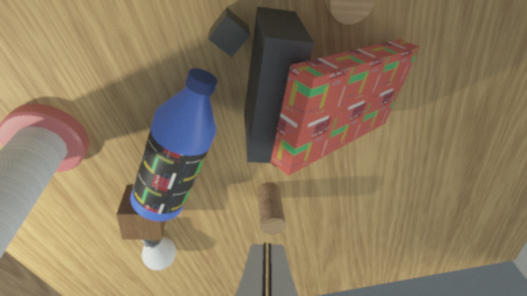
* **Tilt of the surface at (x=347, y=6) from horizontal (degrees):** 0
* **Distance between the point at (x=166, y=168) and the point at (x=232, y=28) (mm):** 163
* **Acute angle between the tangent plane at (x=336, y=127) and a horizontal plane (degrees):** 36
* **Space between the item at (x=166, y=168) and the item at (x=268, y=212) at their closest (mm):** 99
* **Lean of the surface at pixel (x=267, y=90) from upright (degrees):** 90
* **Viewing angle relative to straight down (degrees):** 39
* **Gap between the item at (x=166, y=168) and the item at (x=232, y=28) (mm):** 27
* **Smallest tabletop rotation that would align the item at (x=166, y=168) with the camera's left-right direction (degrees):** 65
